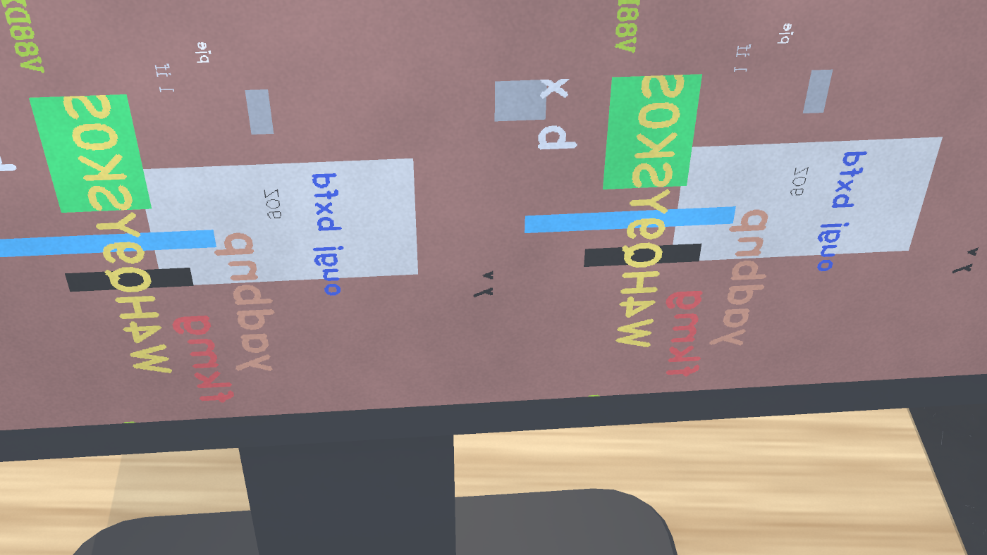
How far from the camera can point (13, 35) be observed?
0.20m

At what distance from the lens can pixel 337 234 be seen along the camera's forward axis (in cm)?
23.1

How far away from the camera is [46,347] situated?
24.2 centimetres

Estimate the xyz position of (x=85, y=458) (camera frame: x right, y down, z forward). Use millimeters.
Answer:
(-165, 73, 444)

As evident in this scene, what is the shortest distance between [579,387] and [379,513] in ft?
0.24

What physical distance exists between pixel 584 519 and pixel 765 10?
246mm

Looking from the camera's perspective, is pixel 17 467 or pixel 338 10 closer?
pixel 338 10

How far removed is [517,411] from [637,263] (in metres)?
0.05

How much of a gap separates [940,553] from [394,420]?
248 mm

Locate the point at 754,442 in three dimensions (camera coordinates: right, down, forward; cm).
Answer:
(10.8, 6.8, 45.4)

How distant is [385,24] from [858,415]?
0.33 m

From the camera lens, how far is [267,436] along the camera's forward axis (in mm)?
266

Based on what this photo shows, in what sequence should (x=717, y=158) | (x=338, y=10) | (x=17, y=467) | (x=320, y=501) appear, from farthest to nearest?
1. (x=17, y=467)
2. (x=320, y=501)
3. (x=717, y=158)
4. (x=338, y=10)

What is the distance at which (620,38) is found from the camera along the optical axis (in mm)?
209

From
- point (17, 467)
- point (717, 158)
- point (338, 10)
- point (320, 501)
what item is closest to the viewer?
point (338, 10)

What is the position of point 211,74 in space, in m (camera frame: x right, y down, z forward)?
(-0.053, -0.038, 0.206)

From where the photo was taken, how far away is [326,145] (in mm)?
217

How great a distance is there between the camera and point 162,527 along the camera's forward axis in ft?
1.32

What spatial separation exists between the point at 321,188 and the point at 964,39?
0.13 m

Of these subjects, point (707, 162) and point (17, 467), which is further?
point (17, 467)

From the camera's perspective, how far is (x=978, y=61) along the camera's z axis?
8.61 inches

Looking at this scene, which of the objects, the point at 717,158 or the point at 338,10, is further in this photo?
the point at 717,158

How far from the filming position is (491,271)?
9.46 inches
